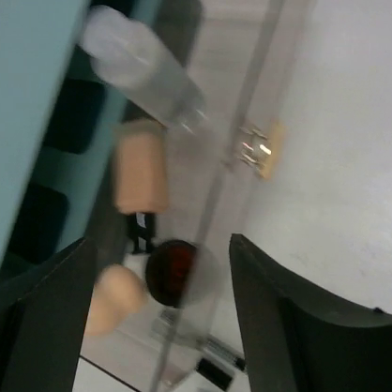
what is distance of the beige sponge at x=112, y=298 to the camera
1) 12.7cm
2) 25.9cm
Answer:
2) 25.9cm
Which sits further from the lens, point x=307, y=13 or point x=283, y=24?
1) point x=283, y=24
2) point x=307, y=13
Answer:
2) point x=307, y=13
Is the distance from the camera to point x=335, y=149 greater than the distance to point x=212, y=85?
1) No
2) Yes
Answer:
1) No
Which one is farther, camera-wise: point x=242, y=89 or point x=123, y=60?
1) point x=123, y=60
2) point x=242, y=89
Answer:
2) point x=242, y=89
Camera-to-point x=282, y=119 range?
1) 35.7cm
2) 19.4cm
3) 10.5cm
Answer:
1) 35.7cm
